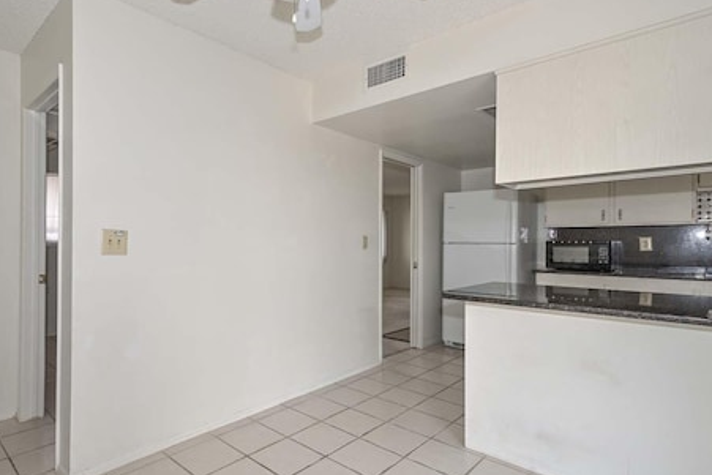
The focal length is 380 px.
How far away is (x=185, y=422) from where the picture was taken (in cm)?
220

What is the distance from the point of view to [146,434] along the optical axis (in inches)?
78.8

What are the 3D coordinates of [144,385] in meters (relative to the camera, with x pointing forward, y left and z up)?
(2.00, 1.20, -0.84)

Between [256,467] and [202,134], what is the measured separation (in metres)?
1.96

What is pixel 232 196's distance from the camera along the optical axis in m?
2.50

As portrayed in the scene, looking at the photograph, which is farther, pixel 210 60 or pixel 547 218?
pixel 547 218

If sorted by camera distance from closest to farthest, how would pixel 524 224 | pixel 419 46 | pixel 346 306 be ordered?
pixel 419 46
pixel 346 306
pixel 524 224

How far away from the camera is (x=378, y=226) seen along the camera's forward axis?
3.89m

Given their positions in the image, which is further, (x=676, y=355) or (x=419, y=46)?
(x=419, y=46)

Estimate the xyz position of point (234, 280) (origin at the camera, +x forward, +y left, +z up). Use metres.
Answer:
(2.52, 0.85, -0.29)

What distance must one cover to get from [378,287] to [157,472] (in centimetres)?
249

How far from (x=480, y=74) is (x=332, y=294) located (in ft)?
6.48

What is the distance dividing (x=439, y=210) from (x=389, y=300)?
11.1 ft

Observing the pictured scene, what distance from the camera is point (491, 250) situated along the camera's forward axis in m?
4.38

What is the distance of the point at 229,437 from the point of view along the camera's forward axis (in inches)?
89.8

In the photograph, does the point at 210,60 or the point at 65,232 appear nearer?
the point at 65,232

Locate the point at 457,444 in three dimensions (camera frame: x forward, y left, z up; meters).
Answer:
(2.42, -0.57, -1.24)

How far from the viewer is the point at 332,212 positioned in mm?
3364

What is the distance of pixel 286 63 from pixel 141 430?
256 centimetres

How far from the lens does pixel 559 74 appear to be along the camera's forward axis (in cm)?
216

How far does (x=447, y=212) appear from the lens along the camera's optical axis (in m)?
4.69

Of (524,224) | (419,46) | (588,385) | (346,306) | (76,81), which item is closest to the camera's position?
(76,81)

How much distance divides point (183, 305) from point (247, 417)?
953mm
